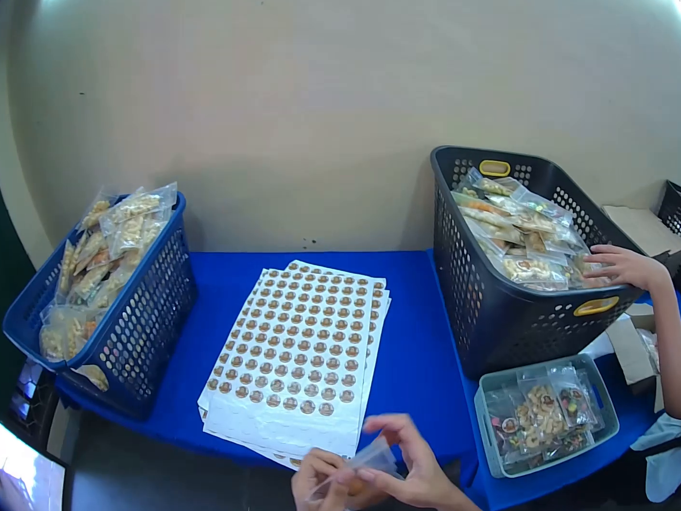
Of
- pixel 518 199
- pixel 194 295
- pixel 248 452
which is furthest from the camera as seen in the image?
pixel 194 295

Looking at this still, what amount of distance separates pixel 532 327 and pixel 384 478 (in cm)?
32.4

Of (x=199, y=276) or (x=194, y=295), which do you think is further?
(x=199, y=276)

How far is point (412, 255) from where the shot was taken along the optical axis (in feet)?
3.051

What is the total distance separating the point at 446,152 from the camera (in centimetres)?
71.2

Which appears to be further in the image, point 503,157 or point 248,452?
point 503,157

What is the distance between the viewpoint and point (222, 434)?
1.659ft

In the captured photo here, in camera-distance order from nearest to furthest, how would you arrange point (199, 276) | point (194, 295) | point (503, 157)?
point (503, 157) → point (194, 295) → point (199, 276)

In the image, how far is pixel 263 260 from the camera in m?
0.942

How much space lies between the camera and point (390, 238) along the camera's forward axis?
0.916 metres

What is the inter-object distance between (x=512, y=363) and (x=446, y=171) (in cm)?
52.3

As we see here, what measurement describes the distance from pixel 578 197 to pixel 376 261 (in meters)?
0.643

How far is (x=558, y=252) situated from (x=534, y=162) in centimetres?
34.1

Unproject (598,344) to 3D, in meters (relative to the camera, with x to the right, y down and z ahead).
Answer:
(0.696, 0.259, 0.550)

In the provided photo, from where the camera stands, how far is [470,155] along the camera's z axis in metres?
0.719

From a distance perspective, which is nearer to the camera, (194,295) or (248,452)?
(248,452)

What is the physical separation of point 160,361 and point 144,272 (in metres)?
0.231

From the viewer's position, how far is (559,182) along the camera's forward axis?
2.149ft

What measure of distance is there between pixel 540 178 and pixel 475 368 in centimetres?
58.4

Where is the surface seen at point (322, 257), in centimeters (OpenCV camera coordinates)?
(-5.9, 0.5, 95.2)

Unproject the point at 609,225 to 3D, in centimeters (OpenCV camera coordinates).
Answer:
(62.4, -6.7, 47.3)

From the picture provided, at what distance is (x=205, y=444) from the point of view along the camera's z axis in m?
0.496

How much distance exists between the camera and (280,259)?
95.0cm
